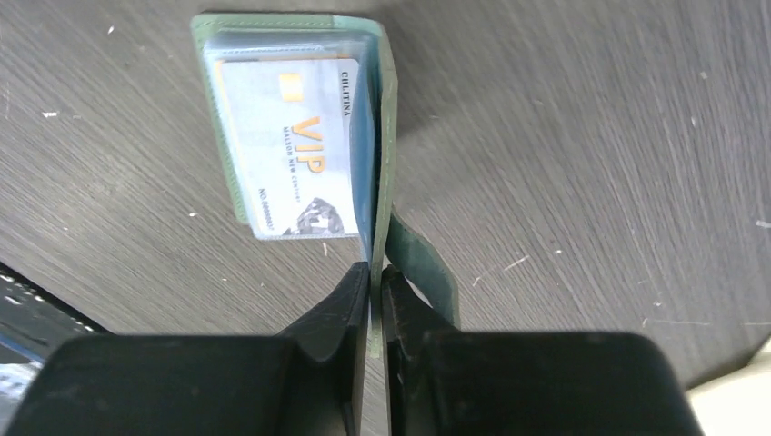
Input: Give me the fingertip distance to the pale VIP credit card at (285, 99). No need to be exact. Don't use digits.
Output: Eight centimetres.
